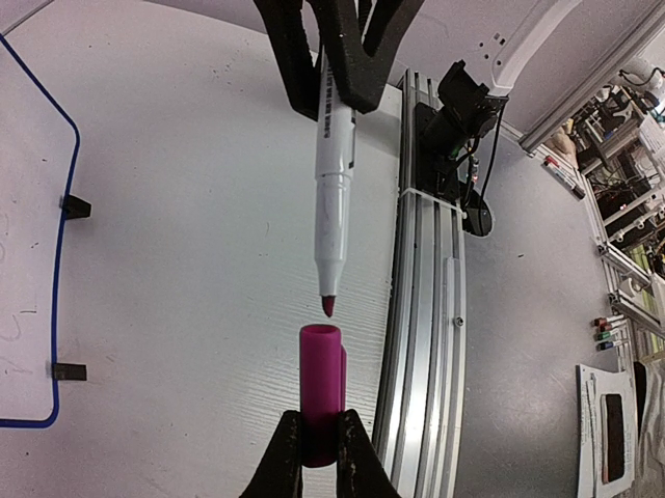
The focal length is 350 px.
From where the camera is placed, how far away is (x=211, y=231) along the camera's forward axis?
345 millimetres

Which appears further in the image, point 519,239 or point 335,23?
point 519,239

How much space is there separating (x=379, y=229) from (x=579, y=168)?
1491 millimetres

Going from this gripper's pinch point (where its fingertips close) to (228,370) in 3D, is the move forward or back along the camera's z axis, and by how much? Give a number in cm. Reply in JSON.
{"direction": "forward", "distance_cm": 19.5}

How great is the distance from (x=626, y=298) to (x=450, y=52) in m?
0.619

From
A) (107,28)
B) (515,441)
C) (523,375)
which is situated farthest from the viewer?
(107,28)

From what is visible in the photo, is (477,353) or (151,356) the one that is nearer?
(151,356)

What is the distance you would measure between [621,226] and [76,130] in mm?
2176

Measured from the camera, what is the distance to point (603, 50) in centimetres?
46.5

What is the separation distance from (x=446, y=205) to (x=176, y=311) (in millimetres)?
371

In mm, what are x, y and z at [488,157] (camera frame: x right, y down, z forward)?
(303, -157, 590)

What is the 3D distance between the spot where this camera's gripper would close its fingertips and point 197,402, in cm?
22.0

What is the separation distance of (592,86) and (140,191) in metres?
0.783

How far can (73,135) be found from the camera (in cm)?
30.0

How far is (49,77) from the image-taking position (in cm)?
35.2

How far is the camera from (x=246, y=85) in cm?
46.8

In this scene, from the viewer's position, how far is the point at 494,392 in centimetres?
36.2

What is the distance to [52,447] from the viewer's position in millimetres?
197

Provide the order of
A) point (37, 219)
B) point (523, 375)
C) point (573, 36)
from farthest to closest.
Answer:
point (573, 36)
point (523, 375)
point (37, 219)

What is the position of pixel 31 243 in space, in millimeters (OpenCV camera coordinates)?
(-238, 1, 221)

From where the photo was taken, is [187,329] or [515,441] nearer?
[187,329]

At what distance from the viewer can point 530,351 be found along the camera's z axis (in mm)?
413

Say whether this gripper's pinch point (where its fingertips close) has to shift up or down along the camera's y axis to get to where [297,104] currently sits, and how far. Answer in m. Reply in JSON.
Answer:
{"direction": "up", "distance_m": 0.091}

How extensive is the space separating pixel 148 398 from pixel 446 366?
0.976 ft

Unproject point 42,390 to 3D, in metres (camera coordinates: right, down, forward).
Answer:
(-0.211, 0.111, 0.191)

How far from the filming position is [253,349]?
0.306m

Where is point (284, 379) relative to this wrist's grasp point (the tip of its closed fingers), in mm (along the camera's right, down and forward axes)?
(-36, 72, 210)
